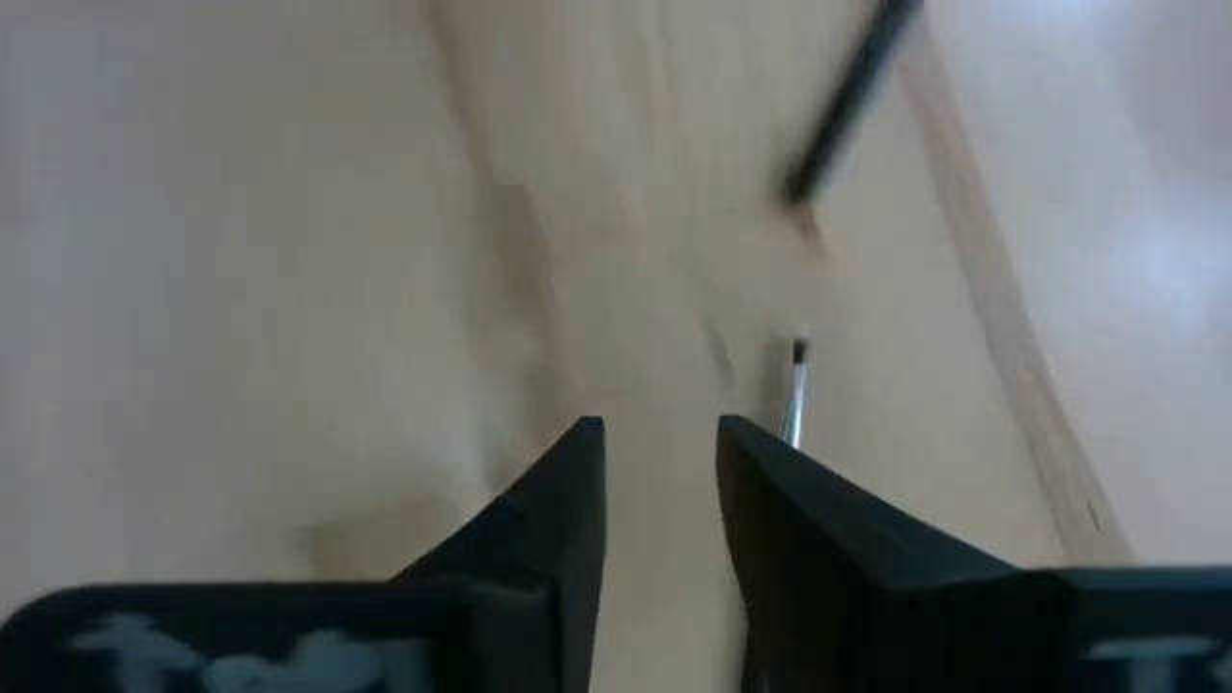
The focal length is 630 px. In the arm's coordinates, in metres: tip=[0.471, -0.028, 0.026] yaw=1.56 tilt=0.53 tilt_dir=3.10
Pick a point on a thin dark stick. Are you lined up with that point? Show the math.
Thin dark stick: at (878, 54)
Going straight down, the gripper lands at: (656, 447)
Gap right in the picture ~ 0.056 m
Gap up in the picture ~ 0.096 m
Picture right, in the arm's axes = (cos(yaw), sin(yaw)) = (cos(1.56), sin(1.56)) = (0.011, 1.000)
Picture up, in the arm's axes = (-sin(yaw), cos(yaw)) = (-1.000, 0.011)
Move = gap right * picture right + gap up * picture up = 0.056 * (0.011, 1.000) + 0.096 * (-1.000, 0.011) = (-0.095, 0.057) m
Goal = tip + move = (0.471, -0.028) + (-0.095, 0.057) = (0.376, 0.029) m
Length of the move = sqrt((-0.095)**2 + 0.057**2) = 0.111 m
Lined up (within 0.02 m)? 0.111 >= 0.02, so no
